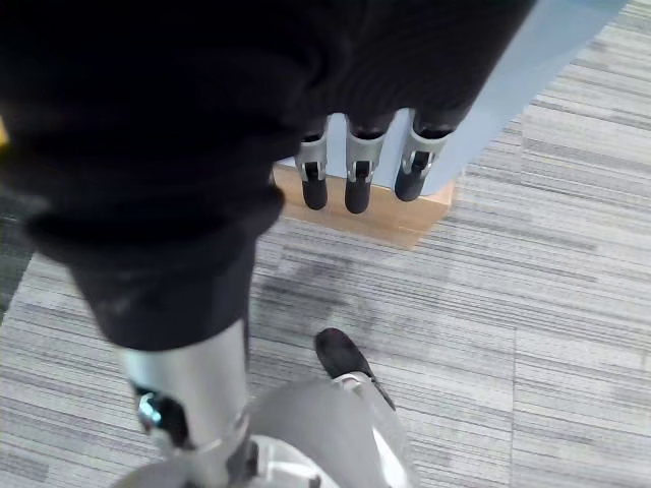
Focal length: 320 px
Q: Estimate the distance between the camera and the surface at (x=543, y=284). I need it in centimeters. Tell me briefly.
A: Estimated at 60.7 centimetres.
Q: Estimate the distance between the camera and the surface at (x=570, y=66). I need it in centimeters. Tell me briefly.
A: Estimated at 72.4 centimetres.
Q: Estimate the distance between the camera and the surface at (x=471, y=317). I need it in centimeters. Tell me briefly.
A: Estimated at 59.4 centimetres.
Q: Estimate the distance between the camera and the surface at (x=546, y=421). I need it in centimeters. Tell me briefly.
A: Estimated at 55.0 centimetres.
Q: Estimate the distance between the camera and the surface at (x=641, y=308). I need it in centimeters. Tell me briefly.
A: Estimated at 59.5 centimetres.
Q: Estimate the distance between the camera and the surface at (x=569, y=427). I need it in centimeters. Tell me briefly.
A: Estimated at 54.8 centimetres.
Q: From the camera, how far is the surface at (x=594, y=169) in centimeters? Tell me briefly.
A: Estimated at 66.4 centimetres.
